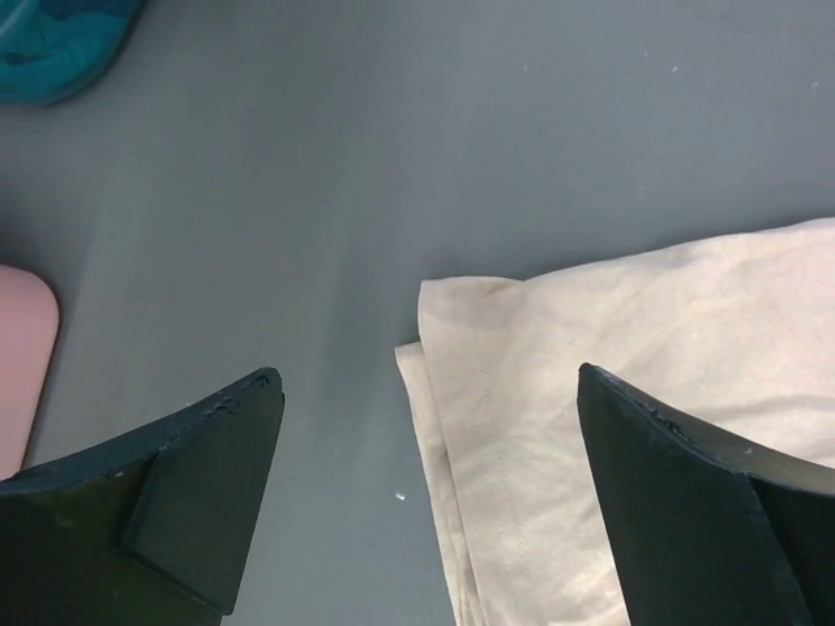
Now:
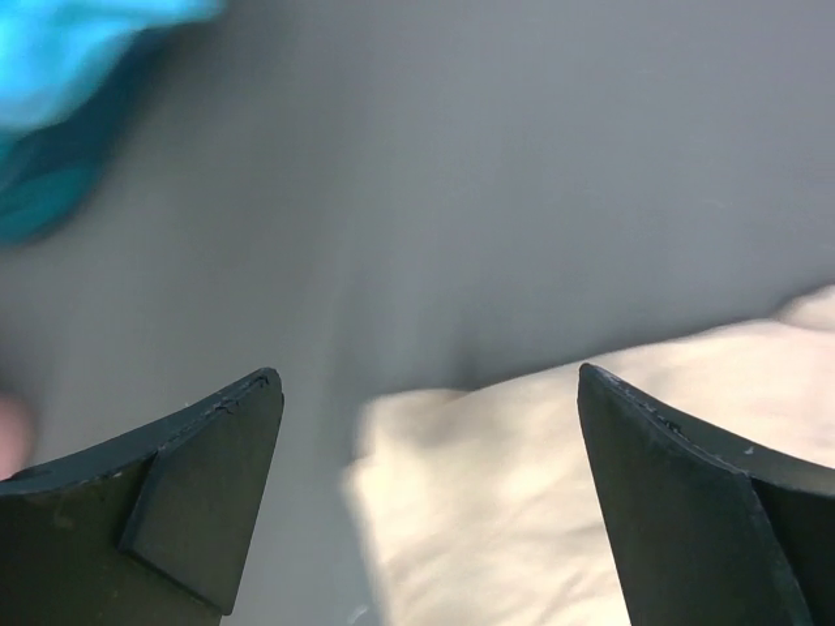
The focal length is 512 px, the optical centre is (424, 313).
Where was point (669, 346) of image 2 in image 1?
[746, 236]
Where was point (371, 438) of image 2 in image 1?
[418, 323]
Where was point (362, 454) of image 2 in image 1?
[407, 340]
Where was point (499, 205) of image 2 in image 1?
[565, 79]
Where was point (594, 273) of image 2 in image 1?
[667, 157]
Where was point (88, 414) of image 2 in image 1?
[116, 291]
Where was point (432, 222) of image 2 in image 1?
[491, 95]
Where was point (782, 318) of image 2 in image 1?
out of view
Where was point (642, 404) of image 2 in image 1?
on the gripper
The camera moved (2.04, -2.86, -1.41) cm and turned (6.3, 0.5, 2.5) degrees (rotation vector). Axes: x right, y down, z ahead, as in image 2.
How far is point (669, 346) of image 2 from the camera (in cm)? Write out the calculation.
In image 1: (746, 236)
Lens distortion: small
With the camera's turn undone = (746, 236) rotated by (-6.3, -0.5, -2.5) degrees = (734, 280)
Parallax in y = 280 - 346 = -66 px
Pixels from centre = 280 - 313 = -33 px
Depth = (focal length * move down - pixels from centre * move ahead) / parallax = (512 * (-2.86) - (-33) * (-1.41)) / (-66) = (-1464.32 - 46.53) / (-66) = -1510.85 / (-66) = 22.9 cm
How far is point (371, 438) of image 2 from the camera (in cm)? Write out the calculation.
In image 1: (418, 323)
Lens distortion: small
With the camera's turn undone = (418, 323) rotated by (-6.3, -0.5, -2.5) degrees = (415, 380)
Parallax in y = 380 - 438 = -58 px
Pixels from centre = 380 - 313 = 67 px
Depth = (focal length * move down - pixels from centre * move ahead) / parallax = (512 * (-2.86) - 67 * (-1.41)) / (-58) = (-1464.32 - (-94.47)) / (-58) = -1369.85 / (-58) = 23.6 cm
